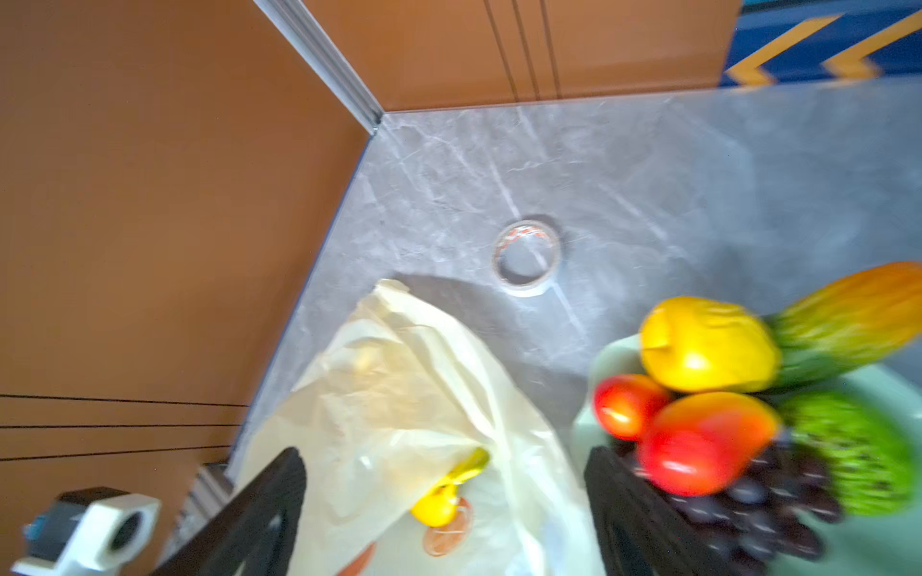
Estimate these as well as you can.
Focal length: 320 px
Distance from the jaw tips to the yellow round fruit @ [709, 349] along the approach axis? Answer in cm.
11.5 cm
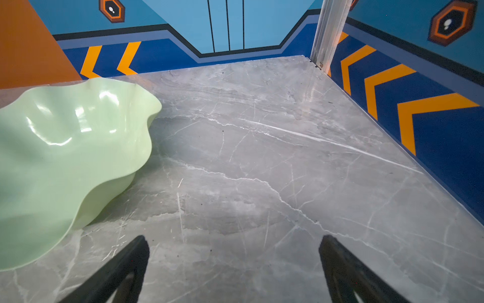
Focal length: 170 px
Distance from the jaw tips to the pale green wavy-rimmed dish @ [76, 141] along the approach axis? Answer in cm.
15.6 cm
